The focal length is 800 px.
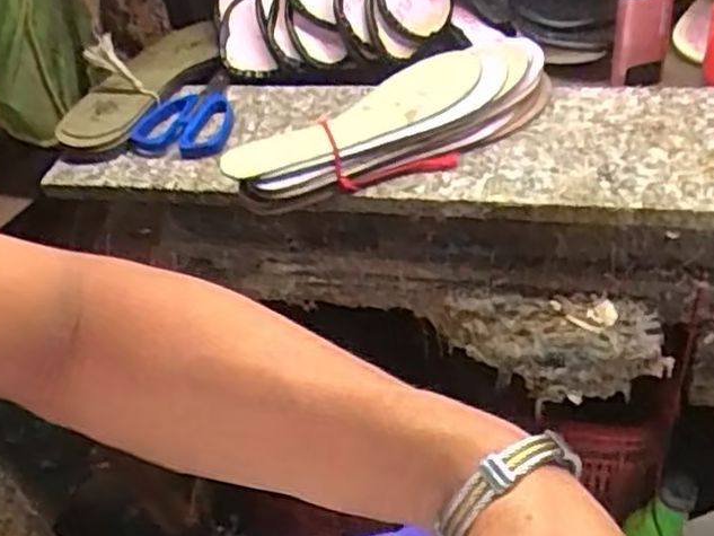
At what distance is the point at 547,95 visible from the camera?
63.9 centimetres

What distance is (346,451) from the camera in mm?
323

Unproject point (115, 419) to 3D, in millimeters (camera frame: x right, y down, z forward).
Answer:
(-110, 68, 372)

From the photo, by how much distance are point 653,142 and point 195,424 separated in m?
0.41

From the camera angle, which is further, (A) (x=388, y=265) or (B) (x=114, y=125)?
(B) (x=114, y=125)

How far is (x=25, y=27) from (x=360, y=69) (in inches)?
12.30

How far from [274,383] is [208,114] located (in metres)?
0.42

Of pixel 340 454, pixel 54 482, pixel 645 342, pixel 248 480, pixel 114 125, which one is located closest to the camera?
pixel 340 454

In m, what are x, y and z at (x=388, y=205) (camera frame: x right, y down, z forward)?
(0.024, -0.047, 0.606)

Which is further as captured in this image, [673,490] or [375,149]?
[673,490]

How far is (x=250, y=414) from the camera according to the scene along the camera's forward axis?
34.1 cm

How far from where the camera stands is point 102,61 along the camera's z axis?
72.0cm

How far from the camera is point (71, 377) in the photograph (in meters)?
0.36

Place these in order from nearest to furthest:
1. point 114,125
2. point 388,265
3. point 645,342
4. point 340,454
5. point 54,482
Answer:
point 340,454 < point 645,342 < point 388,265 < point 114,125 < point 54,482

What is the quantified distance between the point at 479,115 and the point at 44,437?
0.81 metres

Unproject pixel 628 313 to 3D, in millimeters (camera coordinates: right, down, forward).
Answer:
(197, 32, 578)

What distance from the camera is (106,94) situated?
0.73 m

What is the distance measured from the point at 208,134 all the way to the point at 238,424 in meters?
0.39

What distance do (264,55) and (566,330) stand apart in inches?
14.68

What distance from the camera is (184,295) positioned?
0.37 m

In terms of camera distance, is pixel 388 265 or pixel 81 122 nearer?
pixel 388 265

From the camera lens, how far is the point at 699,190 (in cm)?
54.7

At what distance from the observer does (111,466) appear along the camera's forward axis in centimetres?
112.5
